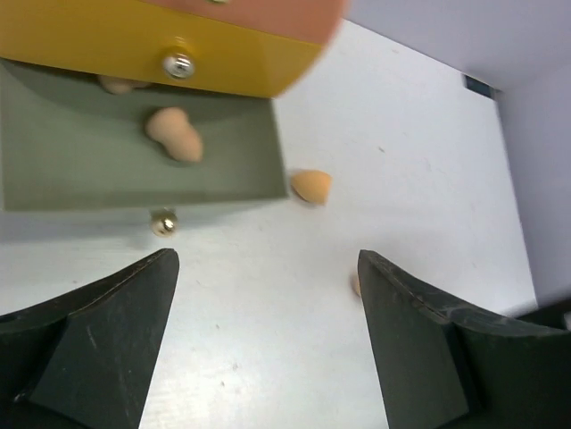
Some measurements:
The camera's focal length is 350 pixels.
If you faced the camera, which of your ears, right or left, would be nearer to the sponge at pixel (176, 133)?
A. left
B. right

B

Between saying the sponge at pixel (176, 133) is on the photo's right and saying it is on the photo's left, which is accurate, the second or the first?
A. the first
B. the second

B

